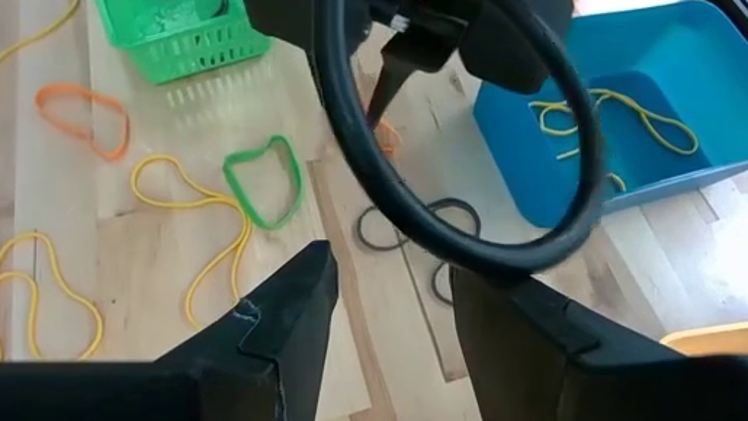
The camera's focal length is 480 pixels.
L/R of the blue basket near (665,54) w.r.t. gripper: right
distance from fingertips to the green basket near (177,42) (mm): 246
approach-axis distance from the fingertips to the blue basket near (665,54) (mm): 285
